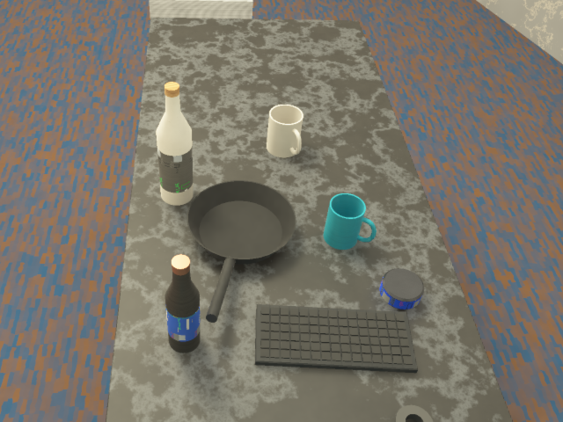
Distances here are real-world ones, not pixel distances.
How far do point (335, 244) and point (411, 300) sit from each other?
208 mm

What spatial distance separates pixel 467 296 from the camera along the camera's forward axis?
2.475 m

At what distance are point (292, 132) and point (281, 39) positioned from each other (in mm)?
598

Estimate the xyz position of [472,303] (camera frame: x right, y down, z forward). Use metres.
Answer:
(0.768, 0.373, 2.452)

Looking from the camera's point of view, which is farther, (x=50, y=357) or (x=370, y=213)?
(x=50, y=357)

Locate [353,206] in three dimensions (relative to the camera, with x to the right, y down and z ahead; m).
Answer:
(0.157, -0.011, 1.326)

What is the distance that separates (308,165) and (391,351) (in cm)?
55.3

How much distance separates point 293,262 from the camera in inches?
50.72

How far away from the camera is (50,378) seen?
6.711 feet

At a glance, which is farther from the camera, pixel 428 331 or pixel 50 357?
pixel 50 357

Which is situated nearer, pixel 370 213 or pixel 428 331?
pixel 428 331

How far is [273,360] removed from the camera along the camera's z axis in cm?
110.0

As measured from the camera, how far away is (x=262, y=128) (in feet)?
5.274

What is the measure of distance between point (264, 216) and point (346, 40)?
86.7 centimetres

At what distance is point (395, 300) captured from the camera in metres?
1.209

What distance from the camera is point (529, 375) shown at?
88.23 inches

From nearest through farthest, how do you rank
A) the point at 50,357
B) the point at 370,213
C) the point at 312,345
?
the point at 312,345 → the point at 370,213 → the point at 50,357

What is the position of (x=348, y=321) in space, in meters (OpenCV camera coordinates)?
(0.131, 0.215, 1.174)

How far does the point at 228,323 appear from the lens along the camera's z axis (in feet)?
3.816

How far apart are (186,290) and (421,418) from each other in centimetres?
46.1

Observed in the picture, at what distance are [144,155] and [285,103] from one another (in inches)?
17.47

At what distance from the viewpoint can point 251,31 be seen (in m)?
1.971

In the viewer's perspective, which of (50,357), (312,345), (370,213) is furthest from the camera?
(50,357)
